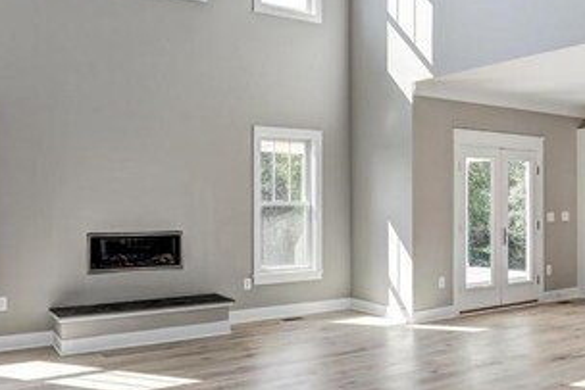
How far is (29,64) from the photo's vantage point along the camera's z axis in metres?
5.61

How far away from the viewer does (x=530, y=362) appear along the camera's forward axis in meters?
4.83

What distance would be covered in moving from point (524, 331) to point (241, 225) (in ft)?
10.3

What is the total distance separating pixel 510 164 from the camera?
7381 millimetres

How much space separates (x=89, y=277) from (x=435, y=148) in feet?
12.7

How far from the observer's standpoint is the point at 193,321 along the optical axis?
232 inches

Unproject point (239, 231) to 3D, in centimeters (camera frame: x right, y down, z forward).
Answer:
(-56, 40, 665)

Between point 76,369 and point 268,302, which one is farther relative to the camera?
point 268,302

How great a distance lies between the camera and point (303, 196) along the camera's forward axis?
7140 millimetres

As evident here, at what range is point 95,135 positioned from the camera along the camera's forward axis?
232 inches

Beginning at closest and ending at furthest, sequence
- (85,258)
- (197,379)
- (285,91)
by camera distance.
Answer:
(197,379) < (85,258) < (285,91)

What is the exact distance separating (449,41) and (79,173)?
3.80 m

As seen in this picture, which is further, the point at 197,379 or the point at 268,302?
the point at 268,302

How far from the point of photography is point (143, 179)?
6131 millimetres

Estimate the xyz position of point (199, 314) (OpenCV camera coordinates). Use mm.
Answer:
(-894, 1160, 5923)

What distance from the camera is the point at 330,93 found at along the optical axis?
23.9 ft

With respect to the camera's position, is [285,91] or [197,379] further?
[285,91]

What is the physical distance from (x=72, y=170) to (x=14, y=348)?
5.48 feet

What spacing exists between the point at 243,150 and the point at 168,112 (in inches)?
36.1

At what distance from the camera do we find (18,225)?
5539 millimetres

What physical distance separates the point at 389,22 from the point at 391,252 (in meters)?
2.61

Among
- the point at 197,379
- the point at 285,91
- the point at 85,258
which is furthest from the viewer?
the point at 285,91

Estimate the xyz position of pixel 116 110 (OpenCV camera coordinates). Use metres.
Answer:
(-1.70, -0.82, 6.00)
